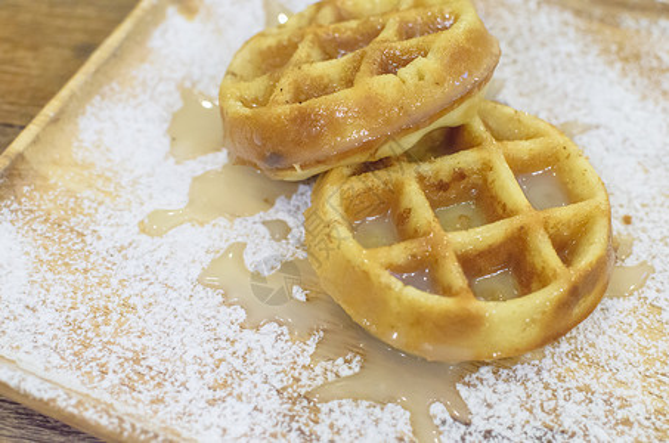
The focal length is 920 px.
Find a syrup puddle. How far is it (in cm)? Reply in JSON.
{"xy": [220, 198], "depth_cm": 33.8}
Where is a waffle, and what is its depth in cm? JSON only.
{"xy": [468, 250], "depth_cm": 28.3}
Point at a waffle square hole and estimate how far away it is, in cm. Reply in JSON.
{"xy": [504, 270], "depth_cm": 29.4}
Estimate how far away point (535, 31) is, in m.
0.397
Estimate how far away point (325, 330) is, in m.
0.301
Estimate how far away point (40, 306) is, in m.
0.300
